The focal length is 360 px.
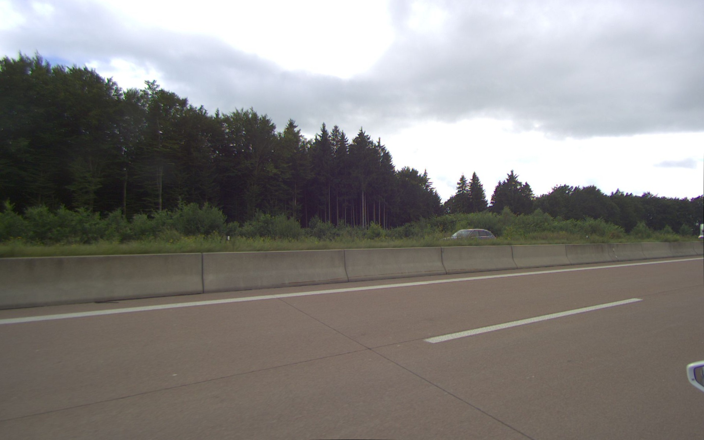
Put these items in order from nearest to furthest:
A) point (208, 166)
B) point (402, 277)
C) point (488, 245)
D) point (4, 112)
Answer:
point (402, 277) → point (488, 245) → point (4, 112) → point (208, 166)

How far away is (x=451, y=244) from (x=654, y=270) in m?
7.11

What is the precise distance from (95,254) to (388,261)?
6858 mm

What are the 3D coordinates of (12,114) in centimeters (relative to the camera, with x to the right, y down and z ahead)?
(-4416, -1337, 4659)

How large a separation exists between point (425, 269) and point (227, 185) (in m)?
63.9

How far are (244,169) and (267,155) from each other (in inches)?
202

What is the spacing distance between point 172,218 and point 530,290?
40231 mm

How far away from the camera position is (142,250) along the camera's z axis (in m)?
7.37

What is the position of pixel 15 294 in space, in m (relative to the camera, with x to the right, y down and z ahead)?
(-5.73, 1.17, 6.09)

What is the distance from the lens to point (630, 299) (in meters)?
7.26

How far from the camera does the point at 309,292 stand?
7.47 metres

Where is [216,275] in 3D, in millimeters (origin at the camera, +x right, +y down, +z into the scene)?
(-2998, 1107, 7829)

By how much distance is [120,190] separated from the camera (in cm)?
6439

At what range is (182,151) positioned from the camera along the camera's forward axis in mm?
61422

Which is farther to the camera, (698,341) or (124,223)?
(124,223)

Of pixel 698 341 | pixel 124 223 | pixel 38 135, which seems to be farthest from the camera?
pixel 38 135

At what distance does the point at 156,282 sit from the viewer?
7.19 meters

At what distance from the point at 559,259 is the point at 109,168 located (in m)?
62.6

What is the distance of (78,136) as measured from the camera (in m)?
51.6

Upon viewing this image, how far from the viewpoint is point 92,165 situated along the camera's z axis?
176ft

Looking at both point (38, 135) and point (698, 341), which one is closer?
point (698, 341)

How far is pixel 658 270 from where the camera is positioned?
1218 cm

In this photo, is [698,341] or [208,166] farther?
[208,166]
